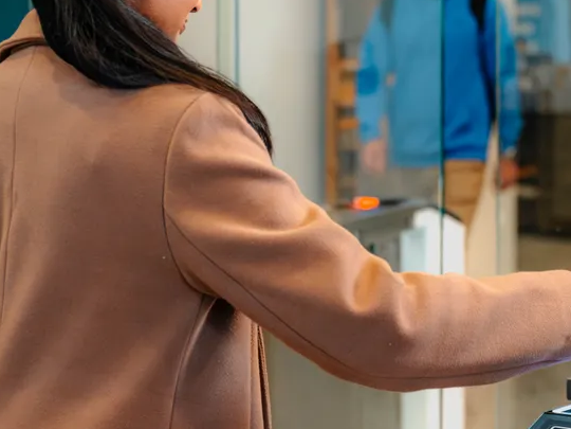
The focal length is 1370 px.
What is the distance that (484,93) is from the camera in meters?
3.79

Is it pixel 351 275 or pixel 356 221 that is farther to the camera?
pixel 356 221

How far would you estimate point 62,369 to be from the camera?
112 cm

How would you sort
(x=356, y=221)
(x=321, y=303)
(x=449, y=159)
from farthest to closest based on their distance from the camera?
(x=449, y=159)
(x=356, y=221)
(x=321, y=303)

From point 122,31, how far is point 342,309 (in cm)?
28

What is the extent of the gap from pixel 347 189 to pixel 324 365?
5.85ft

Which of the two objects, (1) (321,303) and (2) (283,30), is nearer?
(1) (321,303)

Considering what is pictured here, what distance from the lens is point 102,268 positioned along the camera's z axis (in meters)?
1.10

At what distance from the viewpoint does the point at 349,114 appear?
2.89 meters

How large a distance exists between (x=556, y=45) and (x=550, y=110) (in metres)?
0.21

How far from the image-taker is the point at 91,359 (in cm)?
111

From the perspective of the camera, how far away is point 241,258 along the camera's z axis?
3.45 feet

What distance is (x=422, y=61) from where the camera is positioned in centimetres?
301

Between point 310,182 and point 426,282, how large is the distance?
5.76ft

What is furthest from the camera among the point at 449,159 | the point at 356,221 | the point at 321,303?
the point at 449,159

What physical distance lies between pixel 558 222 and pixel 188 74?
337 cm

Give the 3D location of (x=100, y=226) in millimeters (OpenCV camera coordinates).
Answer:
(-145, 9, 1092)

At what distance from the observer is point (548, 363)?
3.84ft

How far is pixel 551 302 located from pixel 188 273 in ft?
1.01

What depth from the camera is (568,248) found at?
430 cm

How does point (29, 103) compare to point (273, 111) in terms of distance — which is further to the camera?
point (273, 111)

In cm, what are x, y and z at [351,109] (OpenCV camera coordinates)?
(14, -22, 288)

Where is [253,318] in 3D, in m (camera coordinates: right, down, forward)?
(-0.03, 0.08, 1.08)
